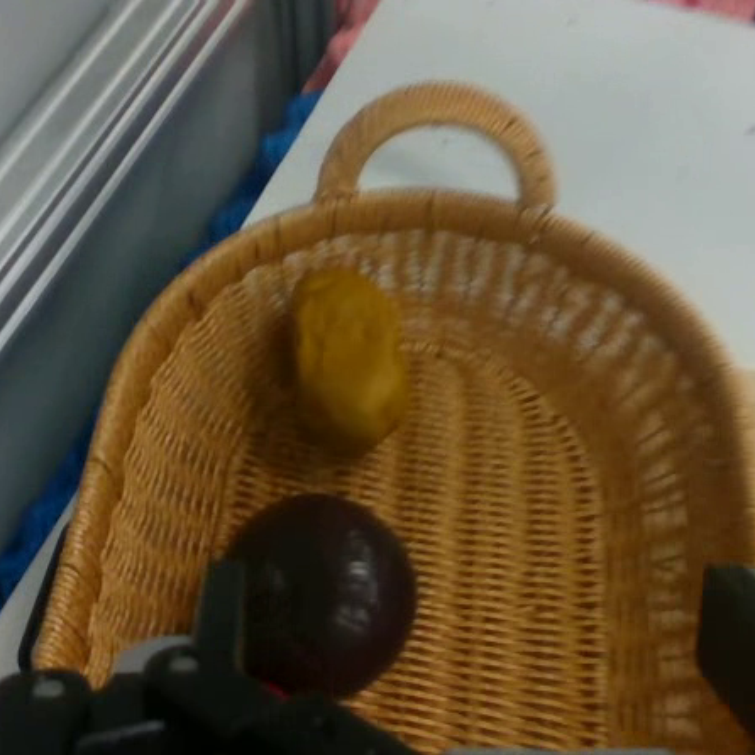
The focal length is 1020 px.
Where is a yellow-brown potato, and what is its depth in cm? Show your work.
Pixel: (347, 325)
Opposite edges: (341, 270), (358, 450)
Apparent size = sqrt((358 - 341)^2 + (450 - 270)^2) = 181 px
Physical size: about 8.5 cm
Depth = focal length * physical size / apparent size = 1020 * 8.5 / 181 = 47.9 cm
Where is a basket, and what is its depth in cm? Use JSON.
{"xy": [564, 474], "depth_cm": 47.3}
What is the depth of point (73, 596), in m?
0.375
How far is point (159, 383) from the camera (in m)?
0.459
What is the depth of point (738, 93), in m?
0.621
